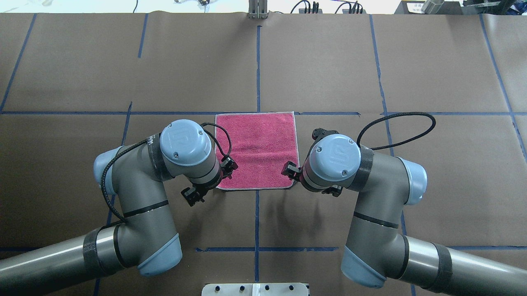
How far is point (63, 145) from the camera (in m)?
0.853
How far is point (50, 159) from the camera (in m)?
0.836
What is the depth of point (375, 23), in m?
1.028
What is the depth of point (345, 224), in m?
0.783
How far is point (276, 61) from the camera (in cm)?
97.0
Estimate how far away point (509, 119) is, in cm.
89.7
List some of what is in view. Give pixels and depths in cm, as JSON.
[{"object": "black tray under cup", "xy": [405, 7], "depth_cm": 110.2}, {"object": "aluminium frame post", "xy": [257, 9], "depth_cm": 98.9}, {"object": "silver metal cup", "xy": [430, 7], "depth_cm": 107.3}]
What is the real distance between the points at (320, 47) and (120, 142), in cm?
71.3
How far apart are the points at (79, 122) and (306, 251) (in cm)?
77.3
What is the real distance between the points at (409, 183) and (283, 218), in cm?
39.2
